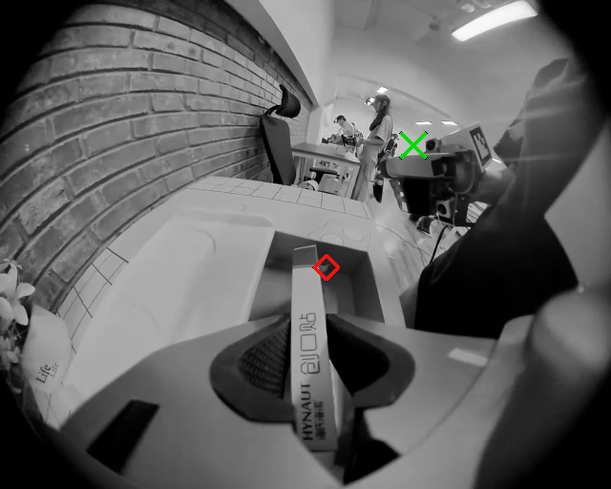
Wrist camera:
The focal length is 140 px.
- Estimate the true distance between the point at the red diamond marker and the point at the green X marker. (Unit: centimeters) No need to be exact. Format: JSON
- {"answer_cm": 490}
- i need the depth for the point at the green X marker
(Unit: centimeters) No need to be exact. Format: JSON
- {"answer_cm": 301}
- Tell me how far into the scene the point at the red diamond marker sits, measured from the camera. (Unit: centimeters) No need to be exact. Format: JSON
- {"answer_cm": 21}
